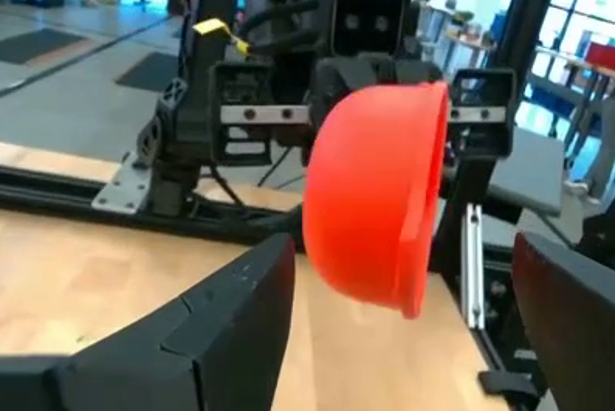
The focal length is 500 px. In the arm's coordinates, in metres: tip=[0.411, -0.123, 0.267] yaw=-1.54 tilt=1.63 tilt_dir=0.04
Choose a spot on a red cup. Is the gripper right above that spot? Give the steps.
Red cup: pixel (375, 194)
Going straight down, the gripper lands: below the image
Offset right in the image ≈ -0.009 m
Offset up in the image ≈ 0.010 m
Image right, in the arm's axes = (cos(yaw), sin(yaw)) = (cos(-1.54), sin(-1.54)) = (0.031, -1.000)
Image up, in the arm's axes = (-sin(yaw), cos(yaw)) = (1.000, 0.031)
Move = offset right · image right + offset up · image up = -0.009 · (0.031, -1.000) + 0.010 · (1.000, 0.031) = (0.010, 0.009) m
New position = tip + move = (0.411, -0.123) + (0.010, 0.009) = (0.421, -0.114) m
Length of the move = √(0.010² + 0.009²) = 0.013 m
Lined up (within 0.02 m)? 0.013 < 0.02, so yes
